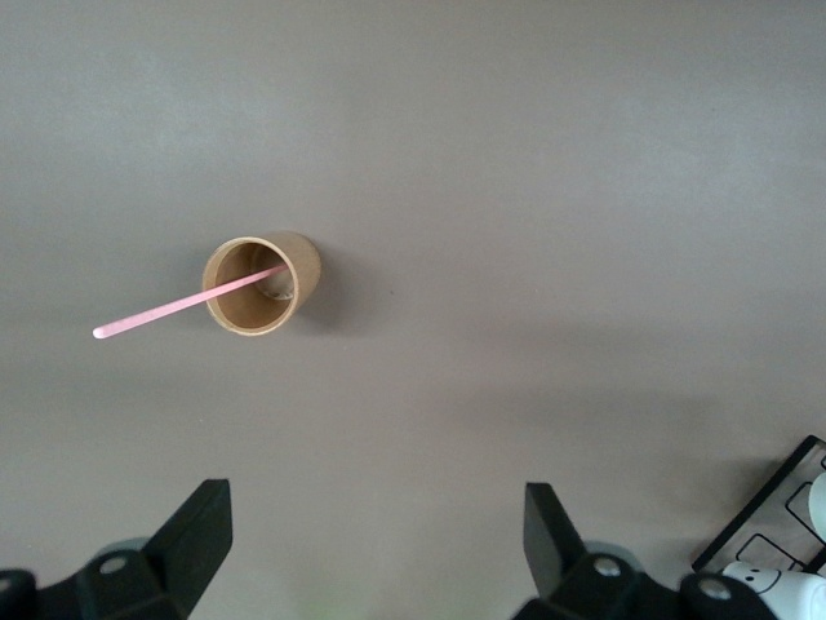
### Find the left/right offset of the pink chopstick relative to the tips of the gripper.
Something like 176 mm to the left.

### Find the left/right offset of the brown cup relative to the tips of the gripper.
Something like 139 mm to the left.

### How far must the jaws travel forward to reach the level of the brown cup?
319 mm forward.

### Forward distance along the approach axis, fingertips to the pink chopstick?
173 mm from the fingertips.

